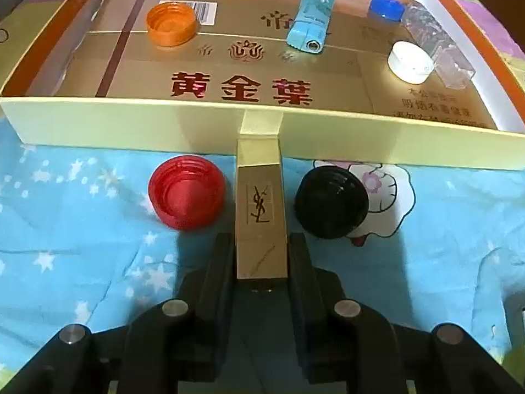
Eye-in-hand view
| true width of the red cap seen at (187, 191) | 31 mm |
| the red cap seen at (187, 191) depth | 131 mm |
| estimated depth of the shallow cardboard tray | 134 mm |
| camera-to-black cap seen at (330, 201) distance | 132 mm |
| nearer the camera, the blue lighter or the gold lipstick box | the gold lipstick box |
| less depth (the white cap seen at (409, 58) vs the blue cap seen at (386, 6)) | the white cap |
